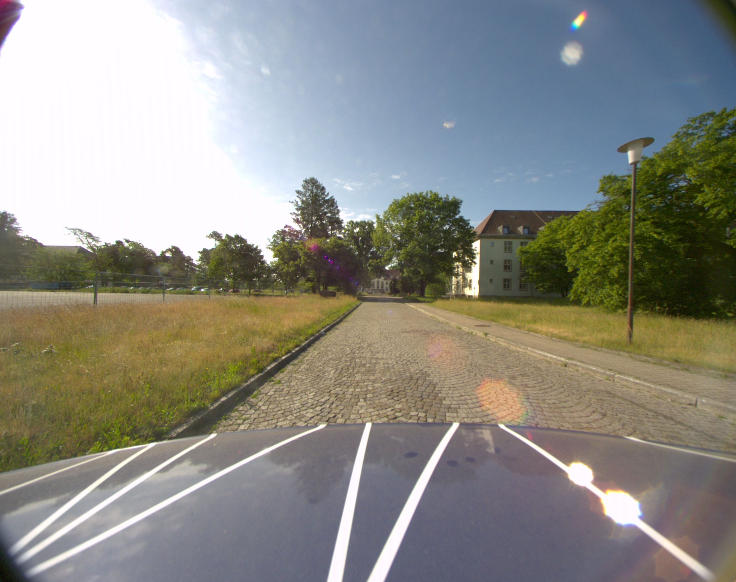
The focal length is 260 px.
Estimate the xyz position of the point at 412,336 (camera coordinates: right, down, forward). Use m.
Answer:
(1.57, 1.58, 9.52)

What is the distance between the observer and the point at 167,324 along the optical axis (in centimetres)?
754

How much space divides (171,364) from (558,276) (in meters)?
43.0

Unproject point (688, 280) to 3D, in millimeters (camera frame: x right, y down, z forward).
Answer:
(19783, -859, 16039)

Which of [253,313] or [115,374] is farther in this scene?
[253,313]

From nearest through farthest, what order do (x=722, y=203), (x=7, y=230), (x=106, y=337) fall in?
(x=106, y=337)
(x=722, y=203)
(x=7, y=230)

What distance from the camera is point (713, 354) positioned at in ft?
19.2

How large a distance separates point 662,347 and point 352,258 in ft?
138

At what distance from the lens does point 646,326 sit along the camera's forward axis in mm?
10070

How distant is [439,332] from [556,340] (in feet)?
13.1

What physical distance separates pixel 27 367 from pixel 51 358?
79 cm

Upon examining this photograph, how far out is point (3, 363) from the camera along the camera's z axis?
423 cm

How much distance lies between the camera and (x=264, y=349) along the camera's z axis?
6.20 meters

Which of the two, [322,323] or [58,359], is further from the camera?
[322,323]

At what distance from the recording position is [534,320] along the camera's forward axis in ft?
38.6

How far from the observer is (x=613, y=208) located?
15371mm

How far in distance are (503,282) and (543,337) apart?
4351 cm

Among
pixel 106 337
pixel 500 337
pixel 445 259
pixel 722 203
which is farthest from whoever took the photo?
pixel 445 259

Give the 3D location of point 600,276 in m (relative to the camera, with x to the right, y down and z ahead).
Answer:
(12.92, -0.96, 14.44)

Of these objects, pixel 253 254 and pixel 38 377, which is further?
pixel 253 254

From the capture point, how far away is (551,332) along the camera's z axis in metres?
9.37

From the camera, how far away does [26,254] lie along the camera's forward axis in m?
70.4

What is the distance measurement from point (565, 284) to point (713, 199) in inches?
1038
